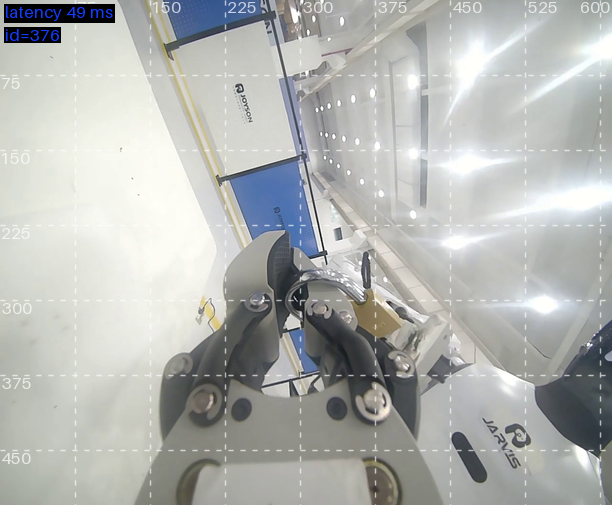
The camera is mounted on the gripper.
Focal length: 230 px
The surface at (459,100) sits 12.5 ft from the camera.
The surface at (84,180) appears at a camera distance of 0.9 ft.
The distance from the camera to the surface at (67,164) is 0.8 ft.
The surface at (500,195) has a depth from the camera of 12.2 ft.
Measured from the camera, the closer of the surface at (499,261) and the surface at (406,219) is the surface at (499,261).
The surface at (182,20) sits 7.0 ft from the camera.
